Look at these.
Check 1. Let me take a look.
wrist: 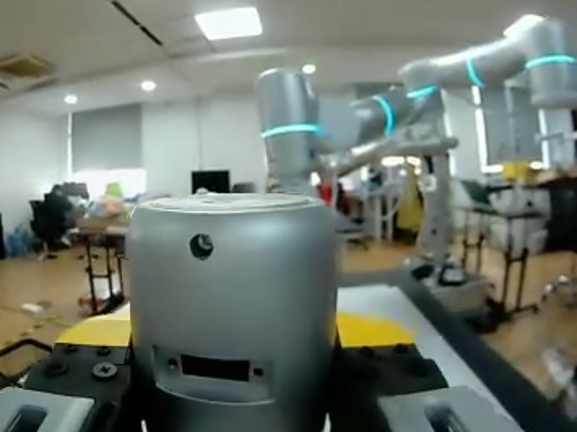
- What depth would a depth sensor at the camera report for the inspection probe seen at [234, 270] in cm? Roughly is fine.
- 7 centimeters
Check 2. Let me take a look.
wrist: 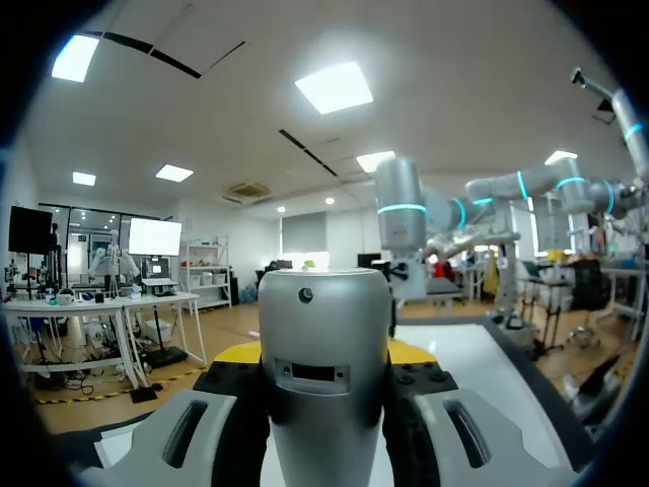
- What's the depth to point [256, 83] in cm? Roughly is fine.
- 148 centimeters
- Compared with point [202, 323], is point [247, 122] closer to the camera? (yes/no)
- yes
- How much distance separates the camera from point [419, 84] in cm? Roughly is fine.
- 149 centimeters
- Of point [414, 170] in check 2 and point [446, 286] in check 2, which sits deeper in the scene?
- point [446, 286] in check 2
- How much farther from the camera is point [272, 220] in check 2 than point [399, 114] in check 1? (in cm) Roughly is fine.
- 536 centimeters
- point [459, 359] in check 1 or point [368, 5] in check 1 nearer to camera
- point [459, 359] in check 1
